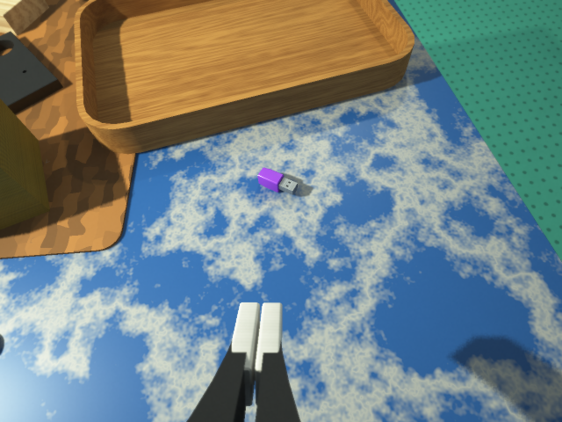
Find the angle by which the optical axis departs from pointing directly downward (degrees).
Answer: 30°
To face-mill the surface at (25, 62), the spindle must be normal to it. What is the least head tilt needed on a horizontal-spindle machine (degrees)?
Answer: 90°
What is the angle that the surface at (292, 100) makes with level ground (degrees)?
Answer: 90°
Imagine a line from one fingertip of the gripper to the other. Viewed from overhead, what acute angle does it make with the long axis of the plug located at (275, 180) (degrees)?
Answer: 27°
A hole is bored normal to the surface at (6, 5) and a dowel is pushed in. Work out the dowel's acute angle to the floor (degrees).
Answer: 89°
